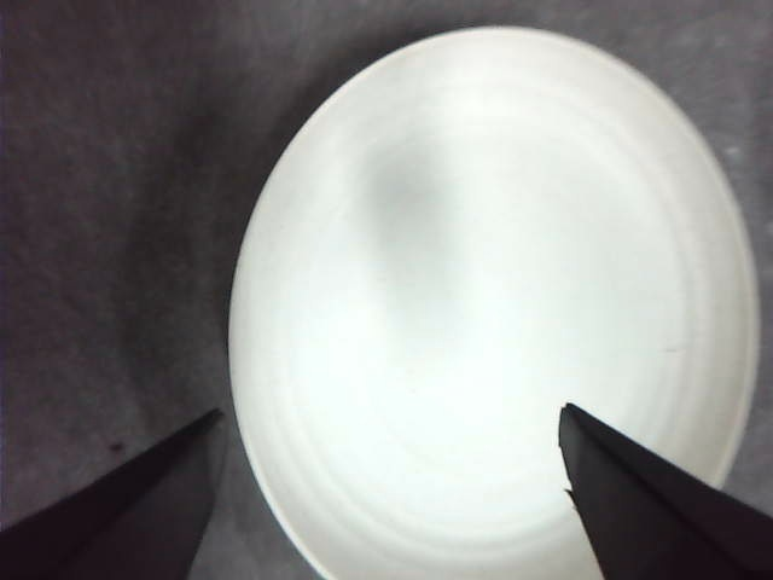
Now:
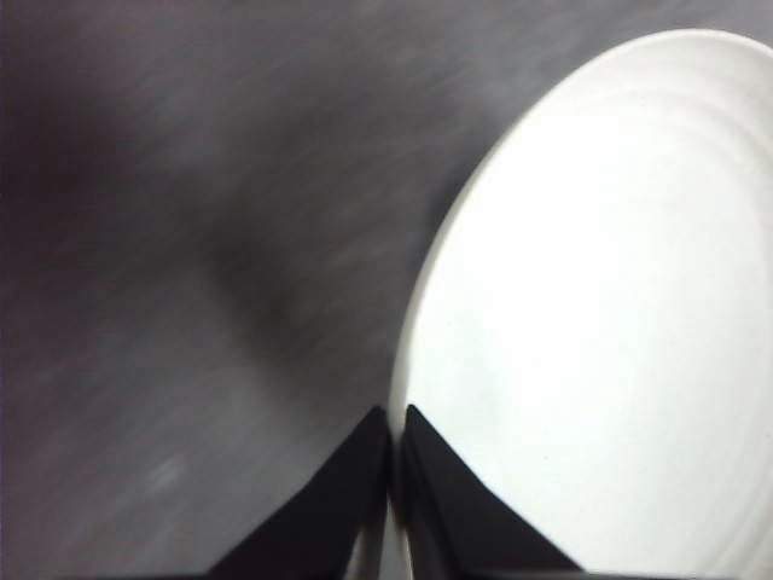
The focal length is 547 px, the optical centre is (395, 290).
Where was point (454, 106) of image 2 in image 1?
out of view
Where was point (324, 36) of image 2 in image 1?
out of view
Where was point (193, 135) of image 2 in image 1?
out of view
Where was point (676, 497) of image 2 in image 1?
out of view
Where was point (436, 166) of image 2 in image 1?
out of view
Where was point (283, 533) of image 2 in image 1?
on the gripper
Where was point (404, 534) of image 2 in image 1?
on the gripper
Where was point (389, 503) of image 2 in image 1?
on the gripper
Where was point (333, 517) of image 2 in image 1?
on the gripper
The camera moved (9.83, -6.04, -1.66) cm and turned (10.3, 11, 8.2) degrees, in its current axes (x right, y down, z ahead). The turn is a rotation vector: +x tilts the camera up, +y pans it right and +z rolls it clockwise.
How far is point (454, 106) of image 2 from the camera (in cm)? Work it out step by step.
Match in image 1: out of view, so can't triangulate
Depth by eye ≈ 35.7 cm
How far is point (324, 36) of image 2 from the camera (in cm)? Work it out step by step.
Match in image 1: out of view, so can't triangulate
Depth by eye ≈ 31.6 cm
